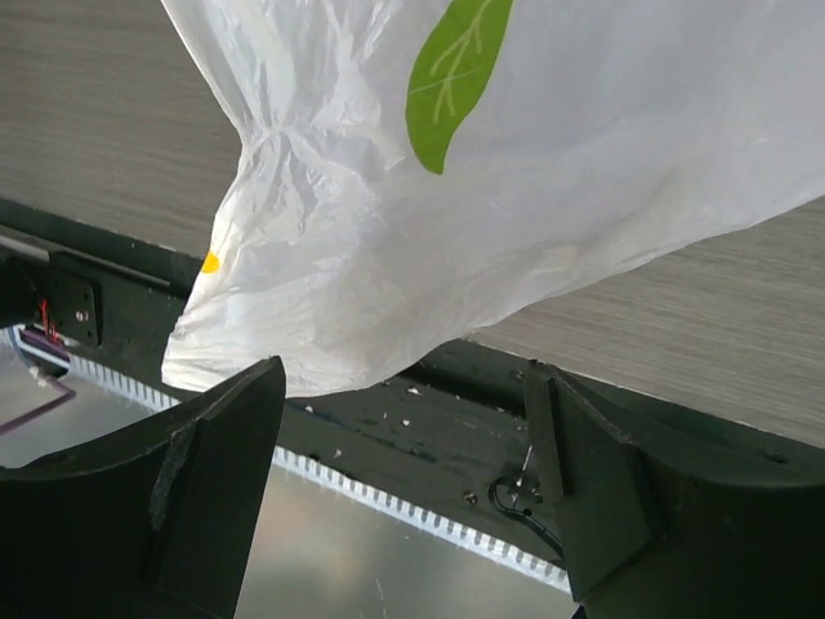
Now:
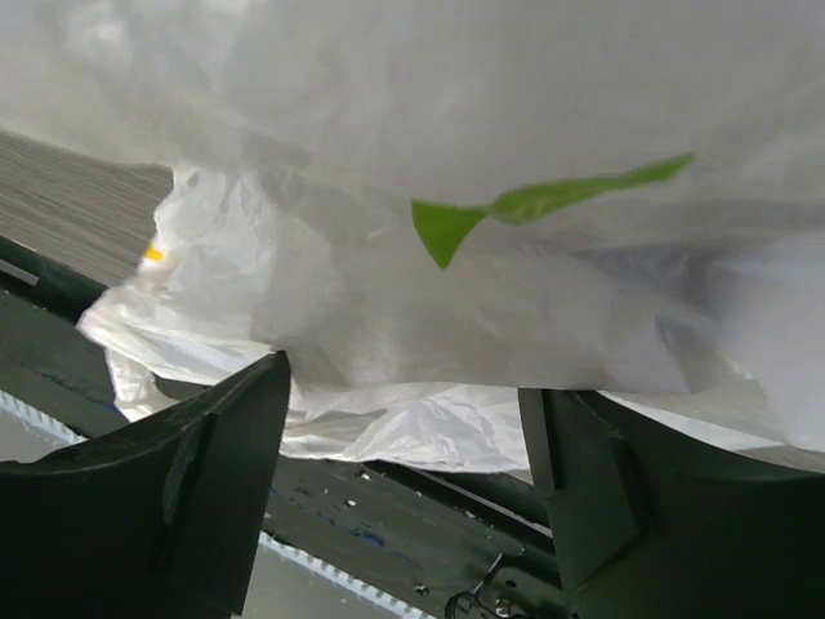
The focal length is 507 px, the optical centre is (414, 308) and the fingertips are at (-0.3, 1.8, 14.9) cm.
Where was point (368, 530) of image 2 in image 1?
[421, 448]
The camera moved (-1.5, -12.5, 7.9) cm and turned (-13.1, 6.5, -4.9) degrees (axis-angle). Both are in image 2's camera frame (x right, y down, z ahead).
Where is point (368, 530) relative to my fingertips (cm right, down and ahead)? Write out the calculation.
Same point in image 1: (421, 448)
Lens distortion: small
Without the rotation = (421, 448) rotated by (13.1, -6.5, 4.9) degrees = (357, 327)
Parallax in y = 327 - 530 = -203 px
Pixels from centre = 327 - 308 = 19 px
Depth = (focal length * move down - pixels from centre * move ahead) / parallax = (507 * (-12.5) - 19 * 7.9) / (-203) = (-6337.5 - 150.1) / (-203) = -6487.6 / (-203) = 32.0 cm
Right of the camera = (x - centre x) * depth / focal length = (368 - 414) * 32.0 / 507 = -2.9 cm
Down from the camera = (y - centre y) * depth / focal length = (530 - 308) * 32.0 / 507 = 14.0 cm
Offset = (right, down, depth) - fingertips = (-2.9, 14.0, 32.0) - (-0.3, 1.8, 14.9) = (-2.6, 12.2, 17.1) cm
Between the fingers? no
